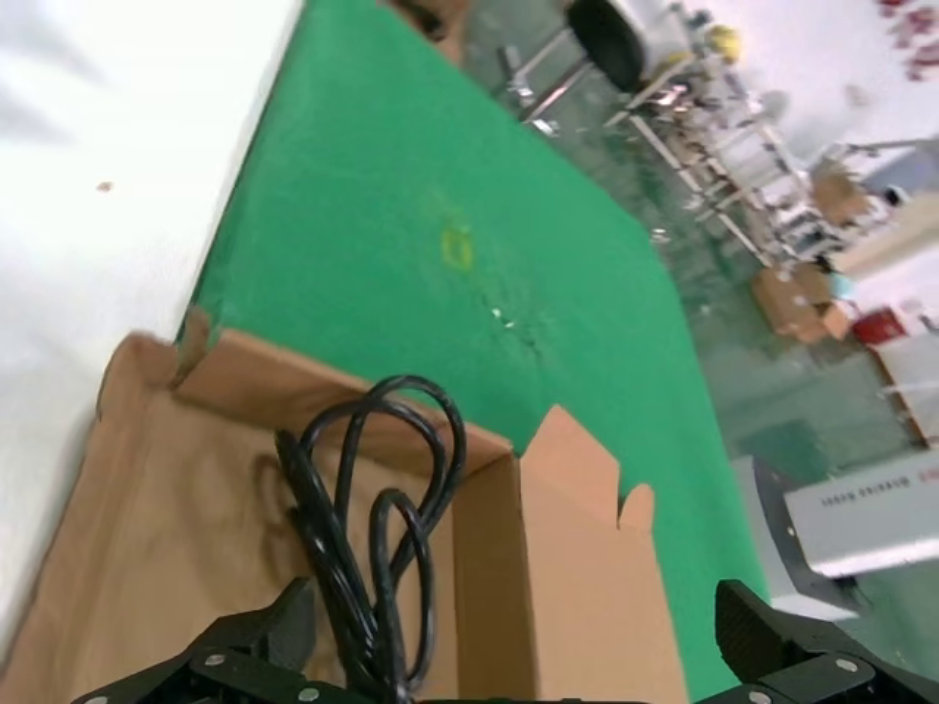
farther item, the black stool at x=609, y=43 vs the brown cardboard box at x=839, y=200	the brown cardboard box
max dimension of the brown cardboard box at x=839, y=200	0.492m
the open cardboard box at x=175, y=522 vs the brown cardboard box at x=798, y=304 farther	the brown cardboard box
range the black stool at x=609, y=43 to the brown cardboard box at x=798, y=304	3.453m
